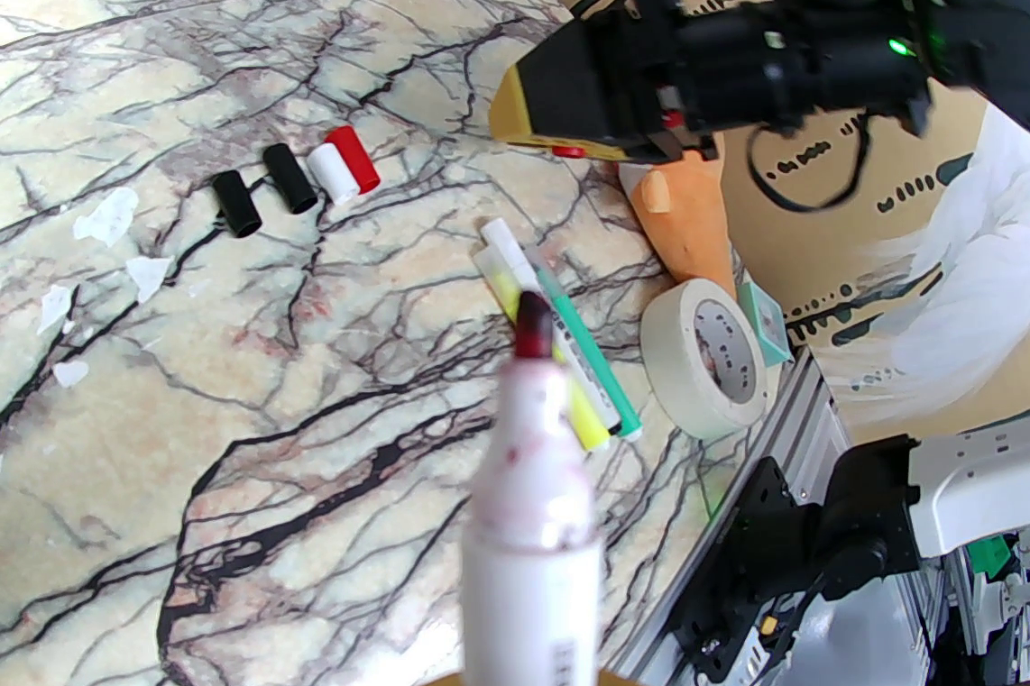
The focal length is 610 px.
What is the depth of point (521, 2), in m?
0.483
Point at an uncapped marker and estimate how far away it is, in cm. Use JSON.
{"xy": [533, 493], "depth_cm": 5.5}
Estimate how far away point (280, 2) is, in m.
0.302
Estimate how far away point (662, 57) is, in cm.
19.7
